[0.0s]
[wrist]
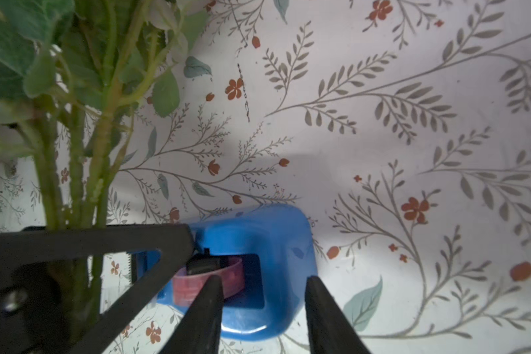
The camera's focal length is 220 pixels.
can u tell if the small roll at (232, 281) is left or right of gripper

left

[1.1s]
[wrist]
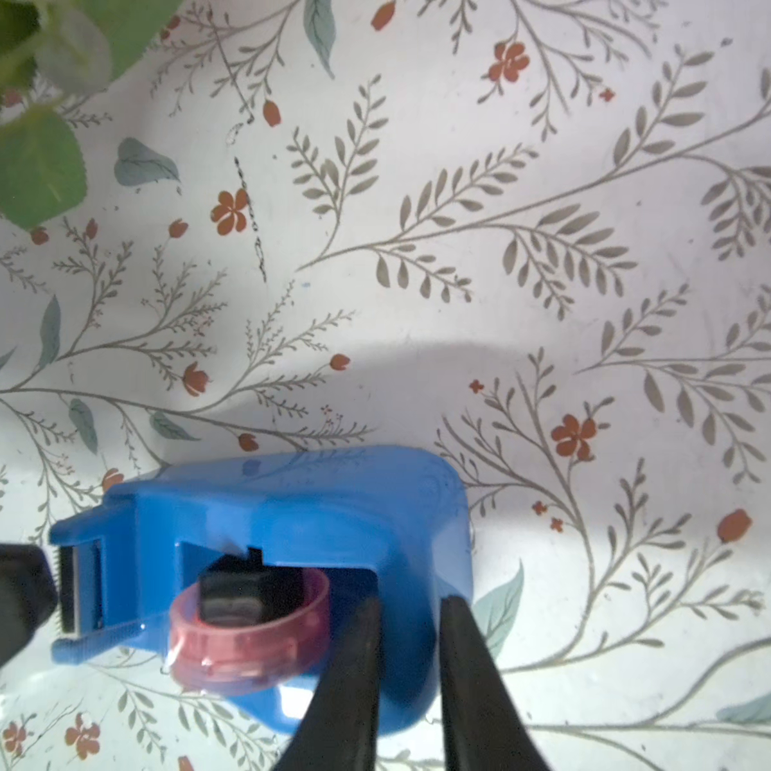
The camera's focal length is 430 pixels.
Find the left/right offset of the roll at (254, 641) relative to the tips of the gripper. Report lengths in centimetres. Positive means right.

-3

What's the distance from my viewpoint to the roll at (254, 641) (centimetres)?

9

